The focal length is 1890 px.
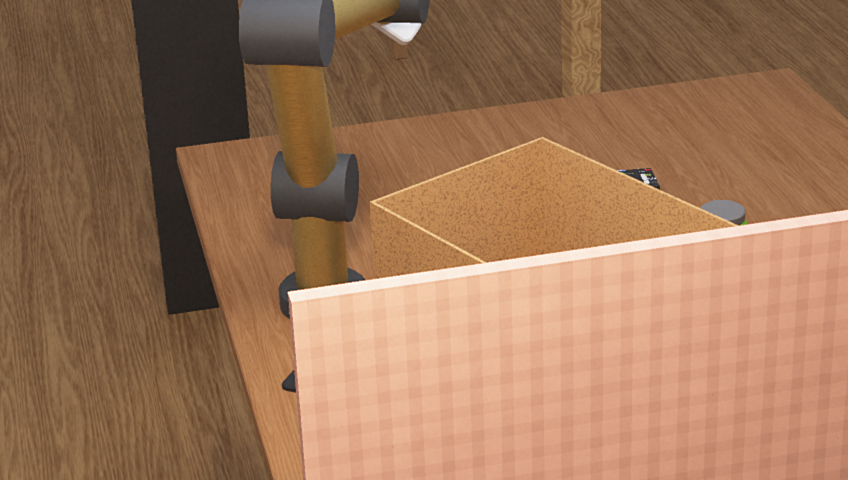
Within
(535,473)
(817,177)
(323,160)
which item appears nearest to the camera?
(535,473)

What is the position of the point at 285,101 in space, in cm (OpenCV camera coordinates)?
(-17.9, -17.9, 243.3)

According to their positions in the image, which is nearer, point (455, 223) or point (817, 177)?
point (455, 223)

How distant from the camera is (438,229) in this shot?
2.549 metres

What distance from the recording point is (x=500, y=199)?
8.545ft

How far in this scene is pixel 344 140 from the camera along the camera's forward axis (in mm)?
3172

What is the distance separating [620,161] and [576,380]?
1220 millimetres

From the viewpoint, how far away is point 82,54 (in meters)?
6.128

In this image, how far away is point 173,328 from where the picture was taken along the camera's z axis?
14.797ft

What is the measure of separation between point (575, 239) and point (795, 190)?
487mm

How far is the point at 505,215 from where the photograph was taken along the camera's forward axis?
103.21 inches

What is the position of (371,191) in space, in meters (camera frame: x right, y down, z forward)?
(-0.083, -0.077, 2.992)

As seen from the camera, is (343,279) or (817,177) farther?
(817,177)

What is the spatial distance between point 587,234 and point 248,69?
3486 millimetres

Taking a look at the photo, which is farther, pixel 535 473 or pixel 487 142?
pixel 487 142

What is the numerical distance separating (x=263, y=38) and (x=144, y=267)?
2514 mm

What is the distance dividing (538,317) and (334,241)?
2.607ft

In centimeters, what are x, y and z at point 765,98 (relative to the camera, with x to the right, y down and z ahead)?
(59.0, -24.5, 326.1)

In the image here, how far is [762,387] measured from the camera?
1935 mm

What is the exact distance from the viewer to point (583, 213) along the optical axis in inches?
102.13

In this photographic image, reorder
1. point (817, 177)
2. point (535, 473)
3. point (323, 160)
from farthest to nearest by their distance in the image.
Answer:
point (817, 177), point (323, 160), point (535, 473)

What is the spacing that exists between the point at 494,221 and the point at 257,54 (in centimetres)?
44.3

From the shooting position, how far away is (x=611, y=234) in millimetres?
2560
